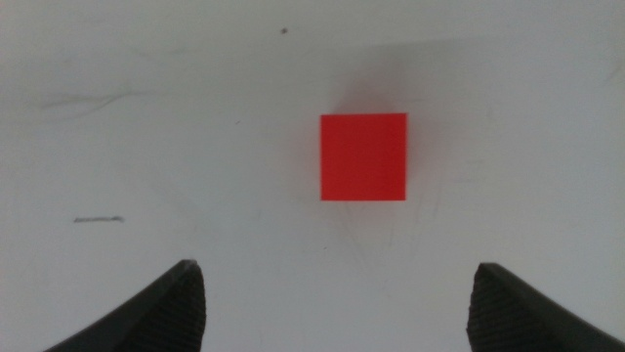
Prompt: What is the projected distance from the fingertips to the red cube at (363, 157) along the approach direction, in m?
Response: 0.139 m

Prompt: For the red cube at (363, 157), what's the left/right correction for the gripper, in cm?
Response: right: 2.2 cm

